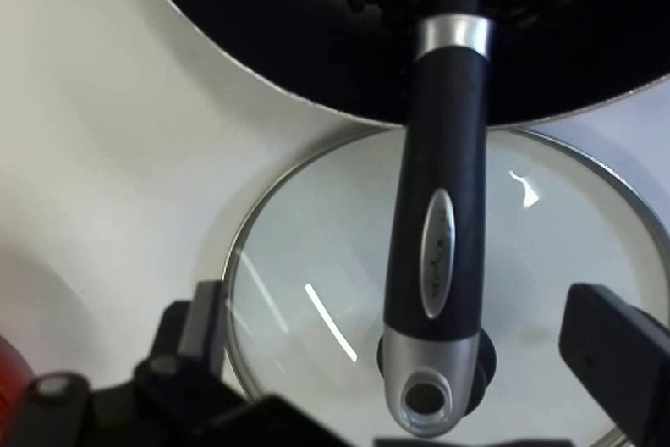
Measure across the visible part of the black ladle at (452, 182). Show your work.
True size ~ 2.6 cm
Edge pixels: (398, 182), (485, 183)
Apparent size = sqrt((485 - 398)**2 + (183 - 182)**2) = 87 px
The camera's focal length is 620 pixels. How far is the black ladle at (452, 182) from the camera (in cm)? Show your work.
Depth = focal length * true size / apparent size = 620 * 2.6 / 87 = 18.5 cm
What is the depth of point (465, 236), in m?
0.185
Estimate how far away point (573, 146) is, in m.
0.293
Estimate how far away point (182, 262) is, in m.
0.371
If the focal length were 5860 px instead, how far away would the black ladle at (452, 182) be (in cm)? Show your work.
Depth = focal length * true size / apparent size = 5860 * 2.6 / 87 = 175.1 cm
